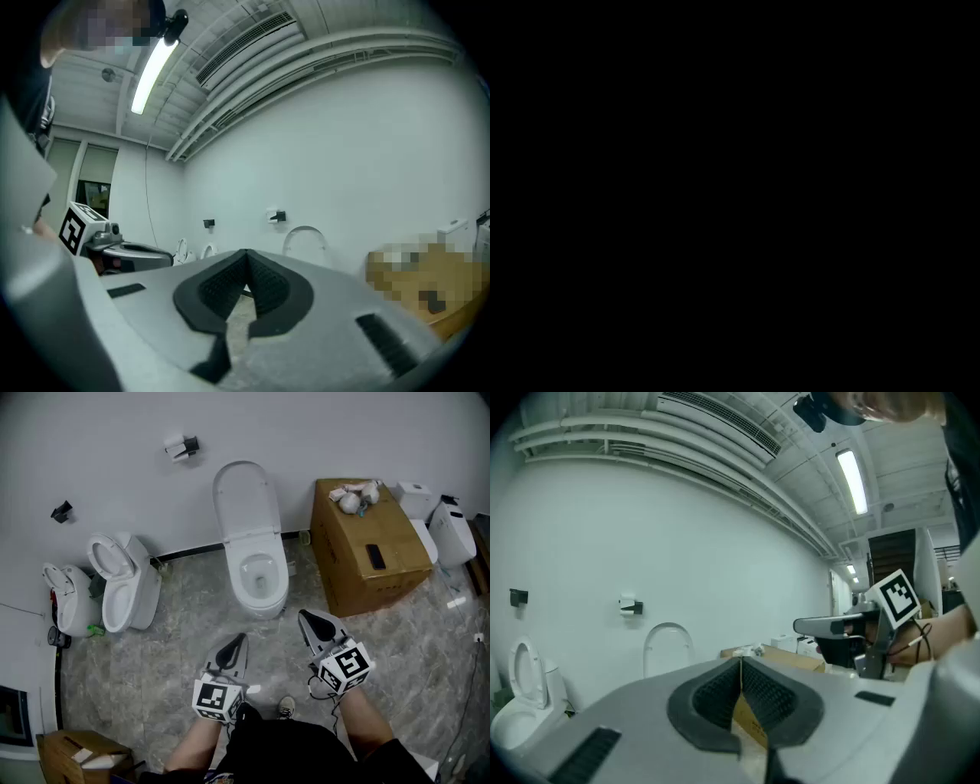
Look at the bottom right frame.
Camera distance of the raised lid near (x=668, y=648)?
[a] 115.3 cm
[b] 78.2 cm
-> [b] 78.2 cm
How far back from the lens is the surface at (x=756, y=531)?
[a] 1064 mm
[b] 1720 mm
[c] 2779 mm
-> [b] 1720 mm
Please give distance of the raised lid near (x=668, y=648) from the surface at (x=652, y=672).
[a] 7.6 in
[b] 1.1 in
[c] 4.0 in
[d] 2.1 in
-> [a] 7.6 in
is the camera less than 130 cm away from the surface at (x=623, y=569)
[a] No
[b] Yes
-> [b] Yes
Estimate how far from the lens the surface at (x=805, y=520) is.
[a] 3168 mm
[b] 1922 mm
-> [b] 1922 mm
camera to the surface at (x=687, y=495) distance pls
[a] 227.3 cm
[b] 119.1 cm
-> [b] 119.1 cm
